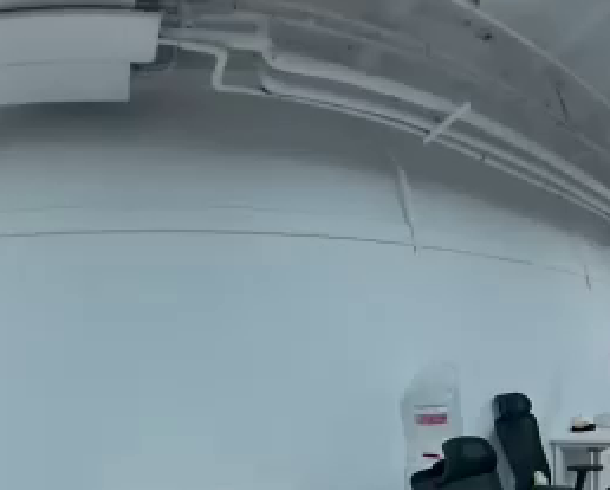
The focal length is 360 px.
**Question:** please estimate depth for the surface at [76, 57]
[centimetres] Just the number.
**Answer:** 151.5

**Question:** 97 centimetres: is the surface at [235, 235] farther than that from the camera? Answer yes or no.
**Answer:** Yes.

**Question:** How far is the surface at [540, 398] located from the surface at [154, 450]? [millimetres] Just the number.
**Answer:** 2800

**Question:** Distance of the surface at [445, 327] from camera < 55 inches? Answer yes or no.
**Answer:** No.

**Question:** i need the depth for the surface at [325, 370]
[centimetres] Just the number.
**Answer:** 179.9

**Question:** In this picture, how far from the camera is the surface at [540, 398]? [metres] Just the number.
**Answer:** 2.493

